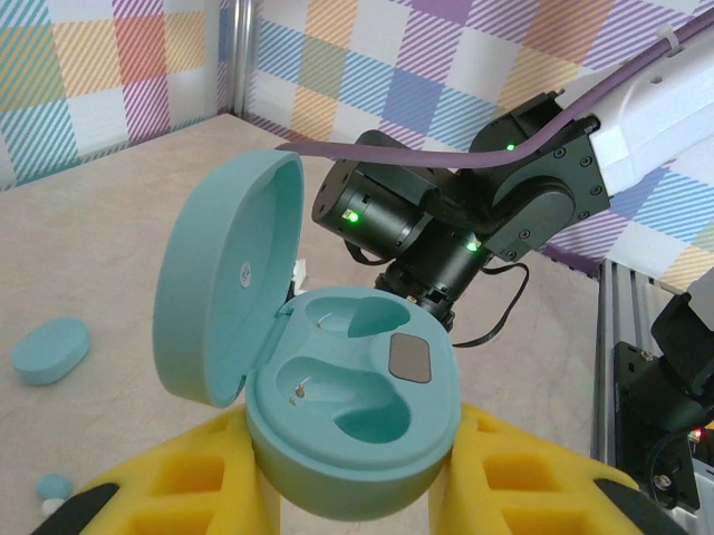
Operator: whats closer to the camera the surface at (x=205, y=285) or the surface at (x=615, y=448)
Options: the surface at (x=615, y=448) | the surface at (x=205, y=285)
Robot: the surface at (x=205, y=285)
Operator: I'm trying to figure out if the surface at (x=579, y=126) or the surface at (x=257, y=302) is closer to the camera. Which?
Options: the surface at (x=579, y=126) | the surface at (x=257, y=302)
Robot: the surface at (x=257, y=302)
Operator: Tell me how far into the scene the surface at (x=513, y=391) sits, measured from the camera.
Options: 0.21 m | 0.46 m
Robot: 0.46 m
Operator: Quick check: how far is the surface at (x=346, y=386) from the surface at (x=257, y=302)?
Options: 0.07 m | 0.02 m | 0.01 m | 0.03 m
Robot: 0.03 m
Operator: What depth would a depth sensor at the camera report for the surface at (x=346, y=386)?
Options: 0.09 m | 0.13 m
Robot: 0.09 m
Operator: How far away does the surface at (x=619, y=75) sit from the point where this was shot?
Options: 0.12 m | 0.51 m | 1.07 m | 0.24 m
Robot: 0.24 m
Operator: What's the as-the-crow-flies distance from the surface at (x=205, y=285) to the surface at (x=513, y=391)?
Options: 0.95 m | 4.21 m | 2.00 m | 0.45 m
Robot: 0.45 m
